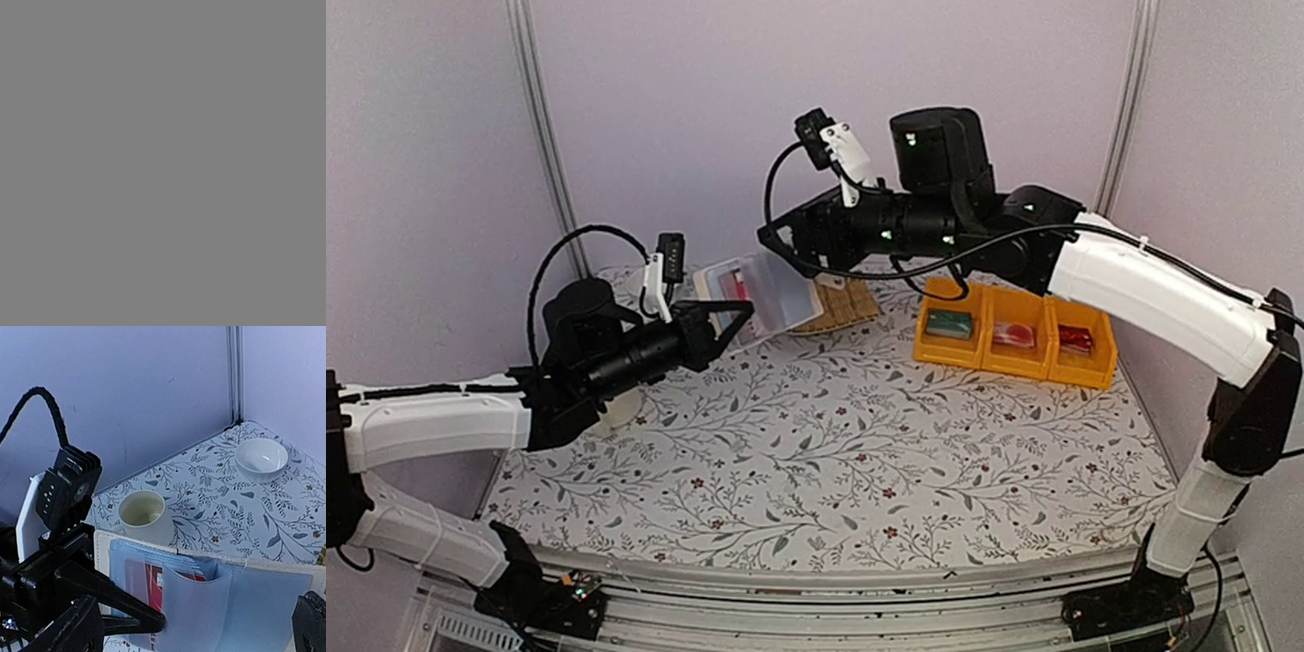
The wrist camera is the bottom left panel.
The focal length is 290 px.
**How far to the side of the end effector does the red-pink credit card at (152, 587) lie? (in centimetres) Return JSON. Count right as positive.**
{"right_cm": -2.7}

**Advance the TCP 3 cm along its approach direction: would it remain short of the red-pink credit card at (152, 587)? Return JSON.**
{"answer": true}

